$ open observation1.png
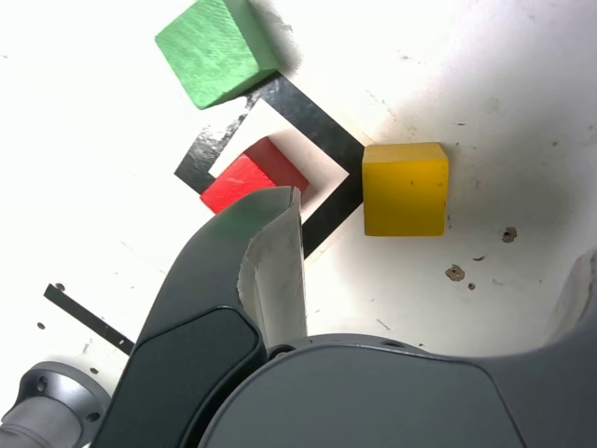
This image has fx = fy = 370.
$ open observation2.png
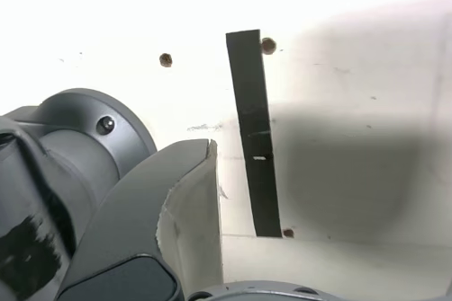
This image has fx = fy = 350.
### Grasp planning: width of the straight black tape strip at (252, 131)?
roughly 19 mm

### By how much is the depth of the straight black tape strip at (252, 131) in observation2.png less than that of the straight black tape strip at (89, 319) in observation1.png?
102 mm

